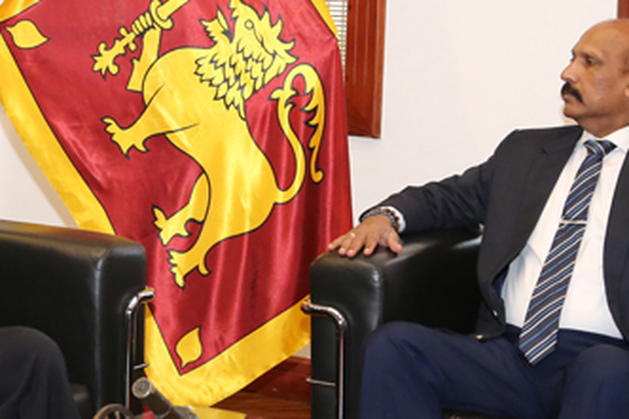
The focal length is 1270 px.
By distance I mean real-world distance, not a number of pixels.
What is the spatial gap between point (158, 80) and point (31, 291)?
32.9 inches

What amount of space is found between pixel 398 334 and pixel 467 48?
1587 millimetres

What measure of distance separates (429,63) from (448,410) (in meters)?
1.64

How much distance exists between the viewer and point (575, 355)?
288cm

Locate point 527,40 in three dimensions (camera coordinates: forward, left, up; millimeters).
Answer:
(4036, -660, 524)

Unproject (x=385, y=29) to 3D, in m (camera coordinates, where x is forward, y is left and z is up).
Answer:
(4.23, -0.23, 0.59)

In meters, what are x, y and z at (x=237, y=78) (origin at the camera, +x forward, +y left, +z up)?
(3.55, 0.21, 0.36)

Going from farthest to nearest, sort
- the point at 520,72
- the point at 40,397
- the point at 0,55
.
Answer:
the point at 520,72 → the point at 0,55 → the point at 40,397

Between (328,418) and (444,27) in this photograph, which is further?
(444,27)

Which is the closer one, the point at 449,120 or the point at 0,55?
the point at 0,55

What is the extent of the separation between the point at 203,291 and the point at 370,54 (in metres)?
1.13

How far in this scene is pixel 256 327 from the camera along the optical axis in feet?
11.9

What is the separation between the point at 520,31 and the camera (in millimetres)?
4045

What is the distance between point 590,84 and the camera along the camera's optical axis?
306 centimetres

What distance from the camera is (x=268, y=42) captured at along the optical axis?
3.59 metres

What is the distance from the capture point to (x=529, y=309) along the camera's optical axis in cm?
295

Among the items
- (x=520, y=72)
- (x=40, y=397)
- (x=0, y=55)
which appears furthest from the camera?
(x=520, y=72)

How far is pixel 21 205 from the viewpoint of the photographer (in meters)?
4.83

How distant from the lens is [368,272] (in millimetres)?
2906

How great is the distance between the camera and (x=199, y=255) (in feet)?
11.6

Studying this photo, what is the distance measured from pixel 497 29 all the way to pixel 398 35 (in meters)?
0.33

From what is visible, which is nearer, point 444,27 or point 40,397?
point 40,397

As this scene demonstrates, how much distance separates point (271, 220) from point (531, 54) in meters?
1.04
